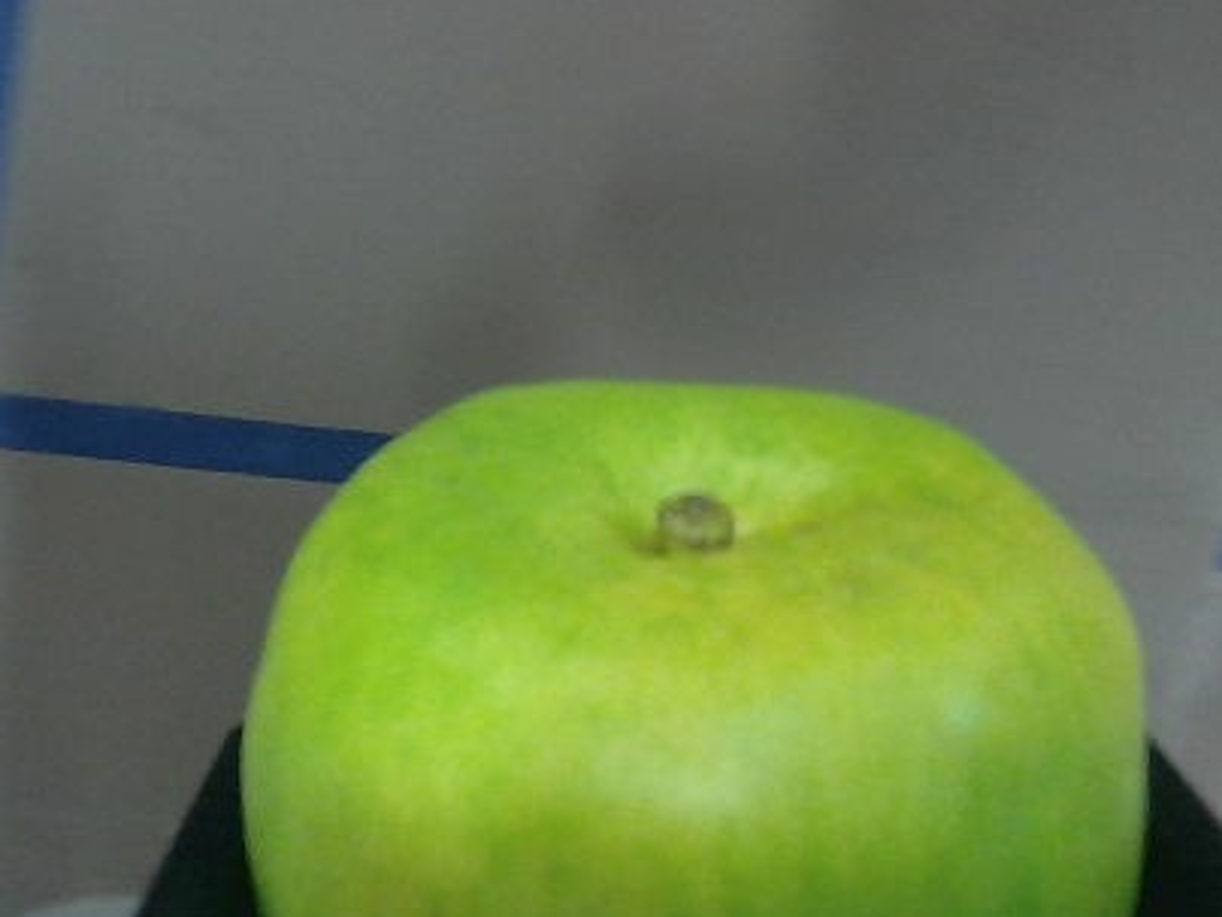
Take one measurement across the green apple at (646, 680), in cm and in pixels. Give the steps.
Actual span ≈ 9.5 cm
Opposite edges: (255, 680), (1141, 680)
Span in pixels = 1141 - 255 = 886 px
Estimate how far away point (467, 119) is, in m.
0.238
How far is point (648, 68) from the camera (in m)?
0.240
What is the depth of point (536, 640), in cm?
13.6
